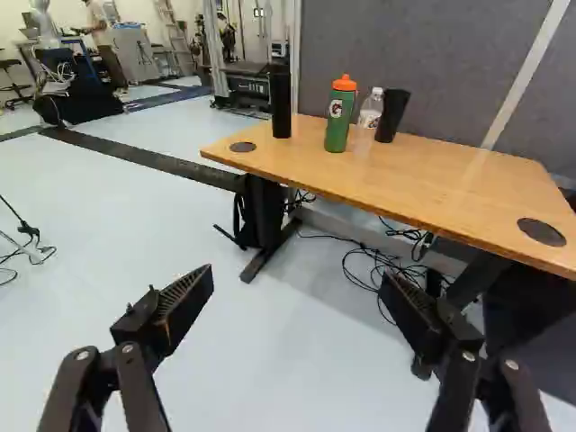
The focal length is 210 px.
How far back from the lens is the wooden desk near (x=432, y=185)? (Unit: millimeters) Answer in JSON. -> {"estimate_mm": 580}
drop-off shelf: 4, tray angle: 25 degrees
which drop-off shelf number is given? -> 4
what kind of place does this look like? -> a lab or workshop
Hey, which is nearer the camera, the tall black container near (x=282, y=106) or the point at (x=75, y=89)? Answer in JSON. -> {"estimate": "tall black container near (x=282, y=106)"}
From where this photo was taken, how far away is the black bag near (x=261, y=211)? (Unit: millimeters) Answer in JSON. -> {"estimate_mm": 1032}
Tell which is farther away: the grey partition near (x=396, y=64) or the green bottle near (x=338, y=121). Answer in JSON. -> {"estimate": "grey partition"}
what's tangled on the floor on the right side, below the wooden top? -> black cables
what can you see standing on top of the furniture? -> a green bottle with an orange cap, a clear bottle and two black cylindrical or cup-like objects
